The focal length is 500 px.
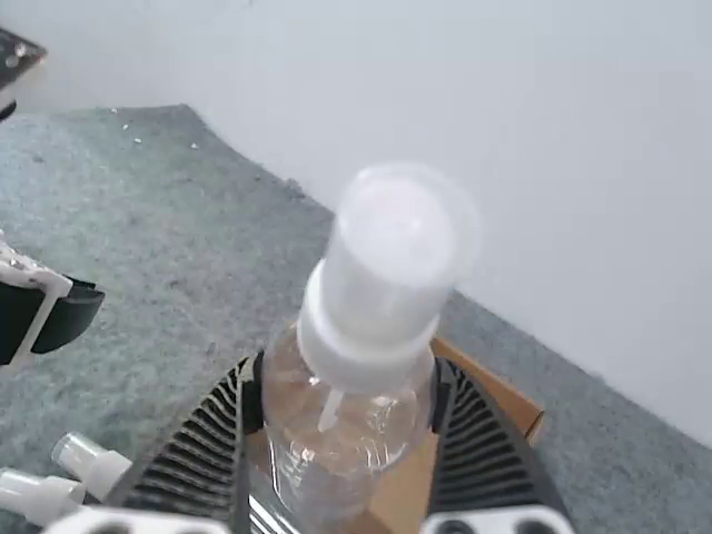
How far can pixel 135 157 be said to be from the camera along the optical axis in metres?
0.614

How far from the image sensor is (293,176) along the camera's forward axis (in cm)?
69.4

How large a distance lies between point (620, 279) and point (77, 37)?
0.900m

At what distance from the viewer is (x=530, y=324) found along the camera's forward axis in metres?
0.574

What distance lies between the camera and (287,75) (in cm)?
63.7

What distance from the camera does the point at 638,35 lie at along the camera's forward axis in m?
0.429

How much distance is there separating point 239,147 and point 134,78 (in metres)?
0.237

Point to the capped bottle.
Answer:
[372,277]

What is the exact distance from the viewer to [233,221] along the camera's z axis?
21.97 inches

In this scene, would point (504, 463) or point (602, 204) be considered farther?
point (602, 204)

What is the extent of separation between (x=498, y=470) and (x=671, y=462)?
1.567ft

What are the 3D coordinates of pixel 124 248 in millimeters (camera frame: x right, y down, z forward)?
(-213, -15, 476)

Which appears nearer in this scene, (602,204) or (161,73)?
(602,204)

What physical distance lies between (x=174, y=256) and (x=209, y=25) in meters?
0.369

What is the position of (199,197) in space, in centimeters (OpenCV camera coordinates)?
(-17.4, -7.7, 58.1)

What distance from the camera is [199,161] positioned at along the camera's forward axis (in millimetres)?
655

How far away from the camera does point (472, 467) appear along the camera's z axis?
8.9 centimetres

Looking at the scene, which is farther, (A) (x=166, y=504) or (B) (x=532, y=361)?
(B) (x=532, y=361)
